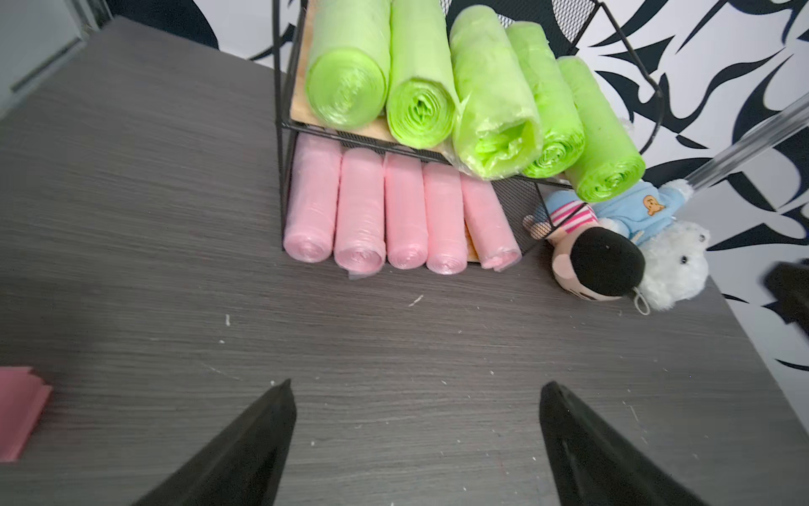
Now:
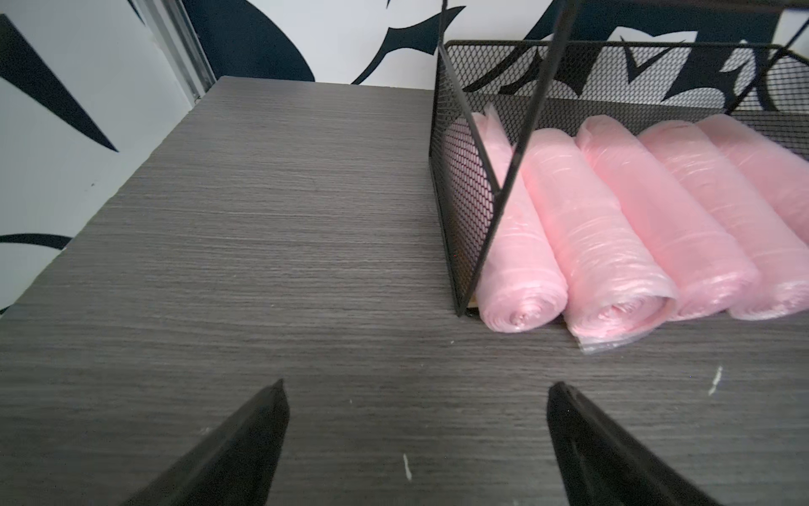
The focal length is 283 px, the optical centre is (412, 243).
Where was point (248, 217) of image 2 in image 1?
[137, 161]
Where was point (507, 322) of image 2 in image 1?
[299, 254]
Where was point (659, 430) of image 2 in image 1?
[373, 317]
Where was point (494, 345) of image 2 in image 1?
[300, 269]
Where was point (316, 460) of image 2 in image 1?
[171, 312]
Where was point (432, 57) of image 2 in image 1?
hidden
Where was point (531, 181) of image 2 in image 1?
[341, 179]
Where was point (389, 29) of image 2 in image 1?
[290, 25]
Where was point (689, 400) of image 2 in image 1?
[396, 307]
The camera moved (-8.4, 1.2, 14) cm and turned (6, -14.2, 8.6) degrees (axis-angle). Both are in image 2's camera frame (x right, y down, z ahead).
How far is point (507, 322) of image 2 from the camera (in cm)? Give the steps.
Match in image 1: (299, 254)
Lens distortion: small
Corrected for the turn = (299, 254) rotated by (-6, 14.2, -8.6) degrees = (378, 293)
Disparity in x = 378 − 507 = -129 px
Pixels from centre = 378 − 412 = -34 px
Depth = (focal length × move right − pixels from centre × move ahead) / disparity = (283 × (-8.4) − (-34) × 14) / (-129) = (-2377.2 − (-476)) / (-129) = -1901.2 / (-129) = 14.7 cm
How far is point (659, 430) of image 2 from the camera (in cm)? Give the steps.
Match in image 1: (373, 317)
Lens distortion: small, but non-square pixels can throw off triangulation
Estimated depth ≈ 14.8 cm
